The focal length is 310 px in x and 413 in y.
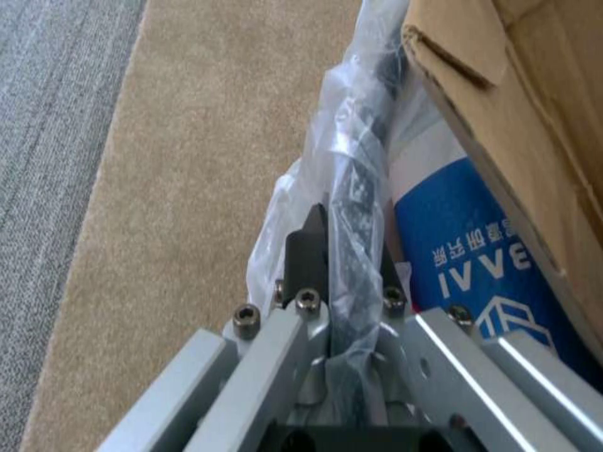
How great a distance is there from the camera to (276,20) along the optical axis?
62.2cm

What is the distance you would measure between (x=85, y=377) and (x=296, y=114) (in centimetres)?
40.7

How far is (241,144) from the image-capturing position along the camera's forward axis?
49.0cm

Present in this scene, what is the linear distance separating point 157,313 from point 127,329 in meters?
0.035

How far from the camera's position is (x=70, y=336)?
13.94 inches

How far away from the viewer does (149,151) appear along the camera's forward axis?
1.529 ft

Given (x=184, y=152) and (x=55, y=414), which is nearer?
(x=55, y=414)

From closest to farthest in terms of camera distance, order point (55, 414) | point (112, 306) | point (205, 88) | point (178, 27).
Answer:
point (55, 414)
point (112, 306)
point (205, 88)
point (178, 27)

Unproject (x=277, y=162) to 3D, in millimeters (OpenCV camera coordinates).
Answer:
(-37, -77, 483)

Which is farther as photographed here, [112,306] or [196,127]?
[196,127]

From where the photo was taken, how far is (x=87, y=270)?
386 mm

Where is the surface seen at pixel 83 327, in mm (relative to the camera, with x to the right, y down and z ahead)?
(-260, 90, 359)

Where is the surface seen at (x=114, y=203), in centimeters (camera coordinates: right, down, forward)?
(-26.3, -2.4, 42.6)

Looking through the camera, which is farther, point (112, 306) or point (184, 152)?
point (184, 152)

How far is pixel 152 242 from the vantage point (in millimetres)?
410

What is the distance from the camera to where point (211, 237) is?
42.2 cm

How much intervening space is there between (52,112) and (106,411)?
0.370 metres

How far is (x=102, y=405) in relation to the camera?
0.332 meters

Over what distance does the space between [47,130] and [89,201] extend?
0.417 ft

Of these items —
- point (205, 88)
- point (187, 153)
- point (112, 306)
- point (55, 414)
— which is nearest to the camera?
point (55, 414)

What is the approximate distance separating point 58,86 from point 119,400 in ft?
1.338

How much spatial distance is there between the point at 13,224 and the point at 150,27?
344mm

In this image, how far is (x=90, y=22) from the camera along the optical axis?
56.4cm
